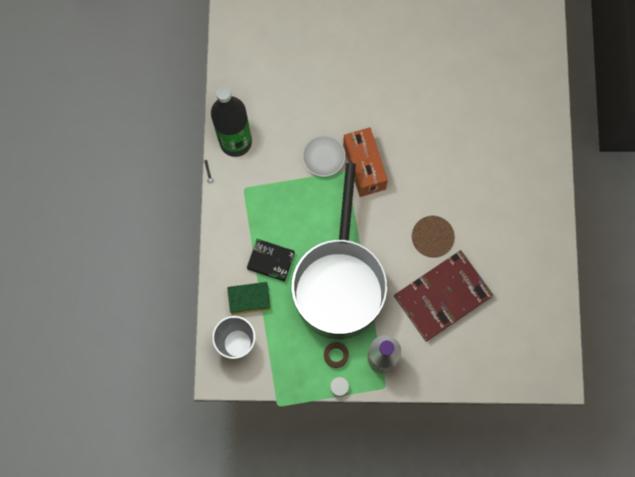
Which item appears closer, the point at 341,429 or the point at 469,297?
the point at 469,297

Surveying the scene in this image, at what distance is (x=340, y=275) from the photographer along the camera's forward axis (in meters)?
2.29

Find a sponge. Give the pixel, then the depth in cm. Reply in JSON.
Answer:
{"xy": [248, 298], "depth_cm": 225.1}

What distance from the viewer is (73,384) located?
2909mm

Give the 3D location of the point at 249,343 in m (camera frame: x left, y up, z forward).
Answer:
(0.149, -0.229, 2.258)

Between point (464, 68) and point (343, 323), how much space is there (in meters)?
0.67

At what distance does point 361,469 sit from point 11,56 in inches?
63.81

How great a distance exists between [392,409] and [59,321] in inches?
38.67

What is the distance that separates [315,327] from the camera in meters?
2.18

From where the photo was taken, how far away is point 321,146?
236.1cm

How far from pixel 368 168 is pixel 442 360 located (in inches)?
17.77

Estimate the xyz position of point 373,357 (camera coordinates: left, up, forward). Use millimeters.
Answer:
(-115, -244, 2122)

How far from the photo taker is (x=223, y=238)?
231.8cm

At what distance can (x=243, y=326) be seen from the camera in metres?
2.22

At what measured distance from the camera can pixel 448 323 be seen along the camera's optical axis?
2243 millimetres

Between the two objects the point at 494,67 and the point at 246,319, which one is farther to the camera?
the point at 494,67

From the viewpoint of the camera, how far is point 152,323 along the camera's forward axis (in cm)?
294.9

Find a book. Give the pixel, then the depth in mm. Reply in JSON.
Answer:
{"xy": [443, 296], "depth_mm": 2257}
